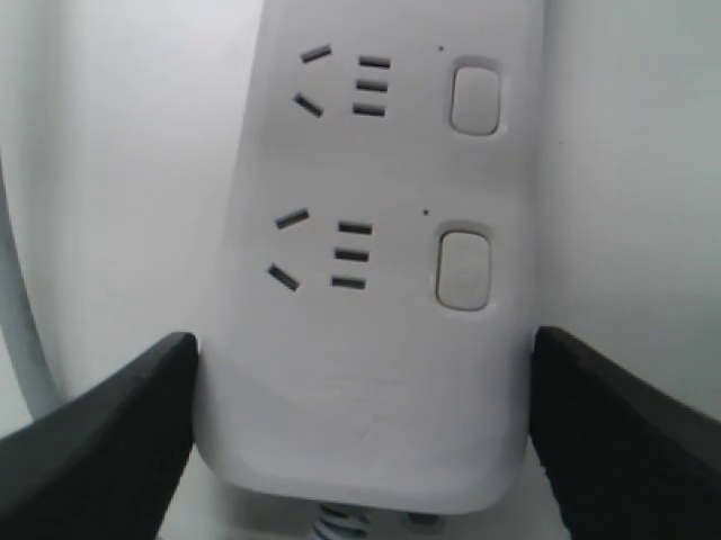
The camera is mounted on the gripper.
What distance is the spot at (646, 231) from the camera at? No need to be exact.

roughly 15 centimetres

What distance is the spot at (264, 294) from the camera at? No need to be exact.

roughly 12 centimetres

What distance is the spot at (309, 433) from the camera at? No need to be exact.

roughly 11 centimetres

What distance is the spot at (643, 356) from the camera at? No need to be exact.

roughly 15 centimetres

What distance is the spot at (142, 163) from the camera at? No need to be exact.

roughly 16 centimetres

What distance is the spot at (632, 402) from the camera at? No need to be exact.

roughly 9 centimetres

